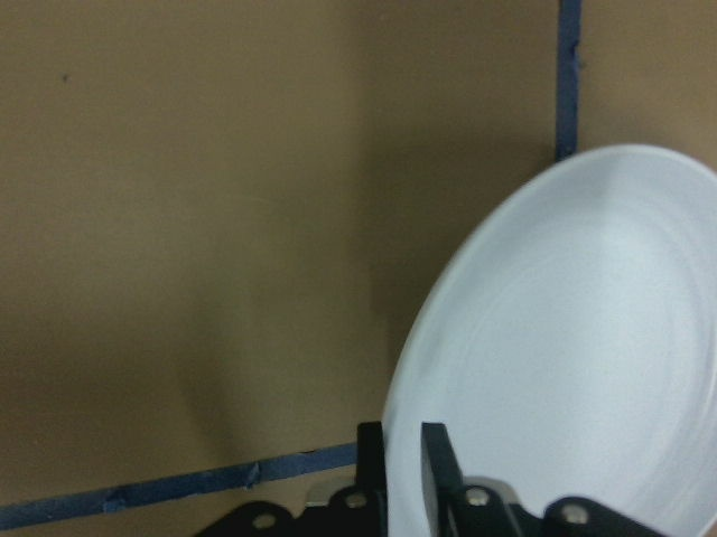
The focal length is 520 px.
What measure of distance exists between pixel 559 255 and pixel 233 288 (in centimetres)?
12.4

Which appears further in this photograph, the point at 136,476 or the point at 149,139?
the point at 136,476

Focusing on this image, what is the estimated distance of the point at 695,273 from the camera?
22.2 cm

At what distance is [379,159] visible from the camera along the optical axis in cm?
19.5

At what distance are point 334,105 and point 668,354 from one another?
179 millimetres

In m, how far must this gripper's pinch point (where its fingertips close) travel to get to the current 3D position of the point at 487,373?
0.06

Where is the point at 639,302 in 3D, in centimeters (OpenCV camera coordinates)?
(11.7, 1.3, 21.8)

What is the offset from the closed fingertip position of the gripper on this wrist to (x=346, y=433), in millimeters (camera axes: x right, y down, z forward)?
(-18, 10, 53)

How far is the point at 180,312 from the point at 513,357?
12.8 centimetres

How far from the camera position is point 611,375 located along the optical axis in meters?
0.22

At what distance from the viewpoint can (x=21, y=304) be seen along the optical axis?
0.18 meters

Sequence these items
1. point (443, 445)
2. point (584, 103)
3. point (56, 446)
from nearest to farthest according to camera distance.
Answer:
point (443, 445) → point (56, 446) → point (584, 103)

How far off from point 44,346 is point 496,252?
163 mm

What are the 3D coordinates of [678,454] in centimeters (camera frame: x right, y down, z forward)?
(14.7, 8.5, 23.9)

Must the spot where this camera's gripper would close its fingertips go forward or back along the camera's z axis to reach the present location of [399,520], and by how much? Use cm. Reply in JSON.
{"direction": "forward", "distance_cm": 2.8}

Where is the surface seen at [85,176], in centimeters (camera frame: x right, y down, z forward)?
(-9.2, -3.2, 17.4)

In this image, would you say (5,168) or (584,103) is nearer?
(5,168)

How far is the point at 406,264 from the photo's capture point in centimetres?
20.5

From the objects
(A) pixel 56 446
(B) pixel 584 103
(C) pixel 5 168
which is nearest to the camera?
(C) pixel 5 168

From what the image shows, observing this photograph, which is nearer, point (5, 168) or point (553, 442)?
point (5, 168)

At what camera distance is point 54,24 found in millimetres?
163

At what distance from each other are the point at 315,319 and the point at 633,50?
169 millimetres

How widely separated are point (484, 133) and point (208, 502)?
18.2 centimetres

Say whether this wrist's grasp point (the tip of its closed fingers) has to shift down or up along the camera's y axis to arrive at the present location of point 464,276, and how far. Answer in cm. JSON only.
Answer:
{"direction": "up", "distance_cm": 5.5}

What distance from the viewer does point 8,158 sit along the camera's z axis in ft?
0.55

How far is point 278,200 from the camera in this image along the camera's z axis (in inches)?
7.46

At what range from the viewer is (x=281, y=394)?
0.669 feet
